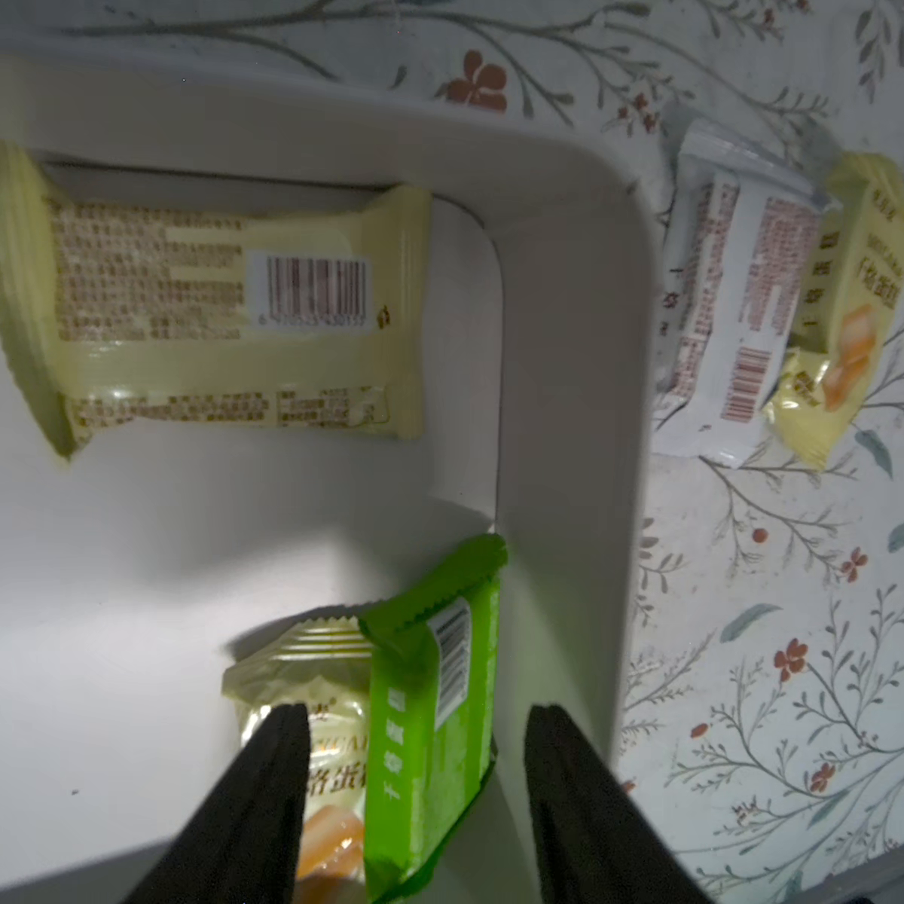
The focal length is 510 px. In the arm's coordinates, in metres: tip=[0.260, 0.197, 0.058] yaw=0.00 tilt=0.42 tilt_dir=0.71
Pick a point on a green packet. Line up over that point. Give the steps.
Green packet: at (428, 632)
Going straight down, the gripper lands at: (404, 680)
Error right in the picture ≈ 0.006 m
Error up in the picture ≈ 0.008 m
Picture right, in the arm's axes = (cos(yaw), sin(yaw)) = (cos(0.00), sin(0.00)) = (1.000, 0.000)
Picture up, in the arm's axes = (-sin(yaw), cos(yaw)) = (0.000, 1.000)
Move = error right × picture right + error up × picture up = 0.006 × (1.000, 0.000) + 0.008 × (0.000, 1.000) = (0.006, 0.008) m
New position = tip + move = (0.260, 0.197) + (0.006, 0.008) = (0.266, 0.205) m
Distance to move = √(0.006² + 0.008²) = 0.010 m
Lined up before moving (within 0.02 m)? 0.010 < 0.02, so yes
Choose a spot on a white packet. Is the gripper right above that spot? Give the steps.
White packet: at (744, 221)
Going straight down, the gripper lands at: (404, 680)
Error right in the picture ≈ 0.105 m
Error up in the picture ≈ 0.098 m
Picture right, in the arm's axes = (cos(yaw), sin(yaw)) = (cos(0.00), sin(0.00)) = (1.000, 0.000)
Picture up, in the arm's axes = (-sin(yaw), cos(yaw)) = (0.000, 1.000)
Move = error right × picture right + error up × picture up = 0.105 × (1.000, 0.000) + 0.098 × (0.000, 1.000) = (0.105, 0.098) m
New position = tip + move = (0.260, 0.197) + (0.105, 0.098) = (0.365, 0.295) m
Distance to move = √(0.105² + 0.098²) = 0.144 m
Lined up (within 0.02 m)? 0.144 ≥ 0.02, so no
